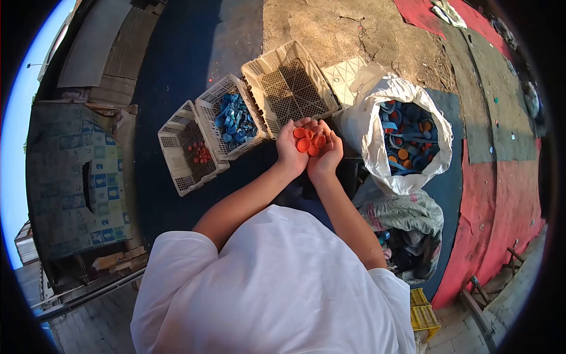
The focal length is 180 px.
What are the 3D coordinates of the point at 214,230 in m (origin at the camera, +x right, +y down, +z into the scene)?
(-0.129, 0.107, 0.344)

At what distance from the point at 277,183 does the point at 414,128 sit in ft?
1.689

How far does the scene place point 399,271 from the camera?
0.638 metres

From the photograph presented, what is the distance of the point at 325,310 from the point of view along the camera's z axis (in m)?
0.166

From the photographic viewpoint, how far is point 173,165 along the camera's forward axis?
102.5 cm

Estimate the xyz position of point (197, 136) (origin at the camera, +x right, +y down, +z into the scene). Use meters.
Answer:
(-0.518, -0.268, 1.081)

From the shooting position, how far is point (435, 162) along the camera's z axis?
0.409 m

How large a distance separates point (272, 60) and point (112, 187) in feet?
7.394

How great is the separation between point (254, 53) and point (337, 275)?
1.818 m

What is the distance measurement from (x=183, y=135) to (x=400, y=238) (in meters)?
1.417

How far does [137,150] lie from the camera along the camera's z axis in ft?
6.463

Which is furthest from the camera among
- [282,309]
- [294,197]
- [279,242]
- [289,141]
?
[294,197]

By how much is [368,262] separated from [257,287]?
11.61 inches

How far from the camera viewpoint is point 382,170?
493 mm

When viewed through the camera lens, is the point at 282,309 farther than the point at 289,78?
No

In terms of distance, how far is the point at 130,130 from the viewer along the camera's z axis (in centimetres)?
190.1

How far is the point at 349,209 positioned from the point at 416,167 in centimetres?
34.2

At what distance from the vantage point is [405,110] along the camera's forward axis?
47.2 centimetres

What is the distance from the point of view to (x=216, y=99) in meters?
0.982

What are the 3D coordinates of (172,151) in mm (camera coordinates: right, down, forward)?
(-695, -178, 1052)

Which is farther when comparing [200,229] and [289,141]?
[289,141]

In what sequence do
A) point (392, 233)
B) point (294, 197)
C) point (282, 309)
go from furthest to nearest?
point (392, 233) → point (294, 197) → point (282, 309)

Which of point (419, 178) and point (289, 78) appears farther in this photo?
point (289, 78)
